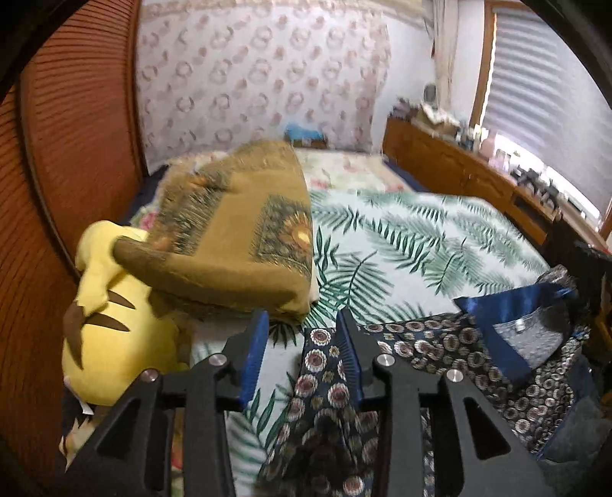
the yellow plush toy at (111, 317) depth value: 0.268 m
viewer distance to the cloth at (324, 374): 0.152 m
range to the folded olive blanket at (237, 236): 0.211 m
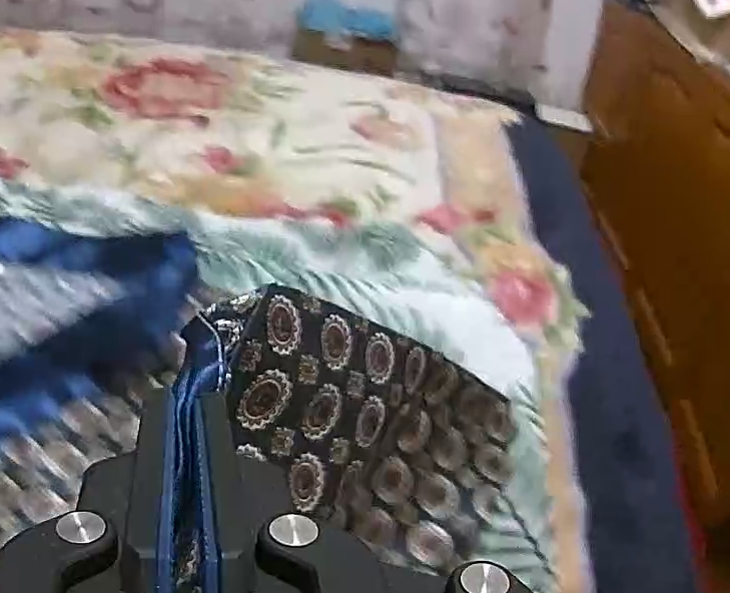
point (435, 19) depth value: 1.928 m
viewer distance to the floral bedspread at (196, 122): 1.066 m
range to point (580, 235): 1.029 m
